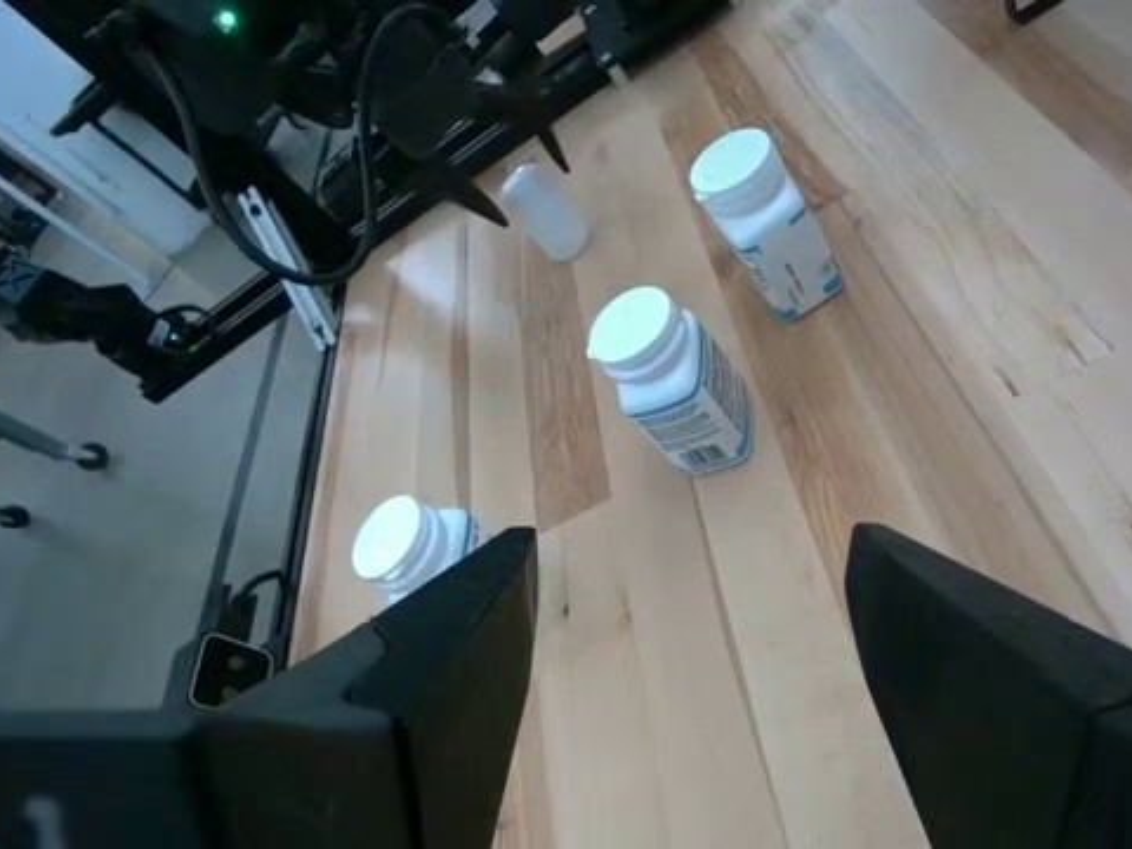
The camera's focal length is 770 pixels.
<question>Rotate the picture 90 degrees clockwise. Does the chunky white bottle at (x=744, y=187) end up below or above the small white-capped bottle at (x=418, y=538)?</question>
<answer>below</answer>
<question>To check whether a tray fits between them, you run a ruler from the small white-capped bottle at (x=418, y=538) toward the chunky white bottle at (x=744, y=187). Which way in the picture does it point, left or right?</question>
<answer>right</answer>
